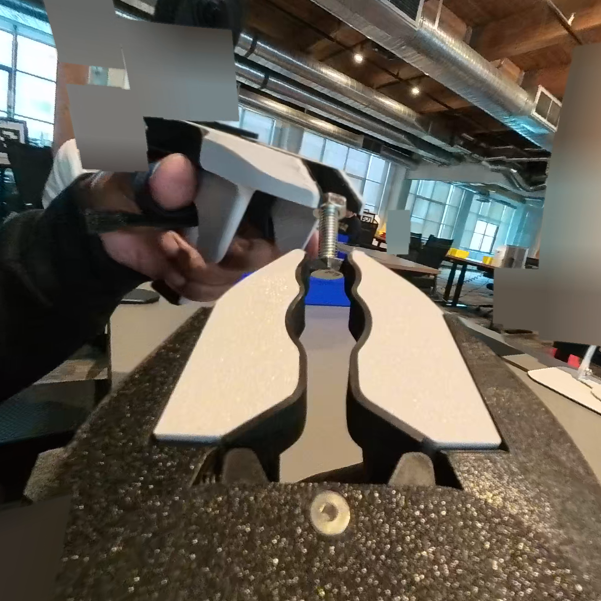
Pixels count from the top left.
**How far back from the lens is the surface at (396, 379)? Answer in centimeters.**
7.3 centimeters

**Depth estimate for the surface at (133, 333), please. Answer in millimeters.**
426 millimeters

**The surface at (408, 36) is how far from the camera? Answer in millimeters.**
2669 millimeters

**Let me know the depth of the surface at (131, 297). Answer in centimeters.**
52.7 centimeters

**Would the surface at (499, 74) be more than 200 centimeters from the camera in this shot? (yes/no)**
yes

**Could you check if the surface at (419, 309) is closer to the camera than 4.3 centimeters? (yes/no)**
no

